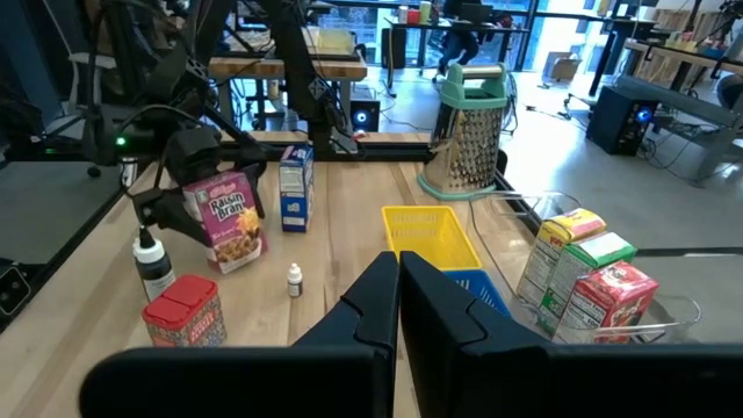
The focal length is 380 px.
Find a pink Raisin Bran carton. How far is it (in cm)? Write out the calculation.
Pixel: (221, 203)
Endpoints: (211, 178), (242, 264)
Apparent size = √((242 − 211)² + (264 − 178)²) = 91 px
Actual size ≈ 12.7 cm
Distance = focal length × actual size ÷ apparent size = 380 × 12.7 ÷ 91 = 53.0 cm
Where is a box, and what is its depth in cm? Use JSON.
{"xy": [612, 295], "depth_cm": 34.3}
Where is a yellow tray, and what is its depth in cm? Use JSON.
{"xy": [424, 228], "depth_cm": 60.4}
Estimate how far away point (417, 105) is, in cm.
366.1
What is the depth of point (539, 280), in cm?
44.6
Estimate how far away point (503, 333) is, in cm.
6.0
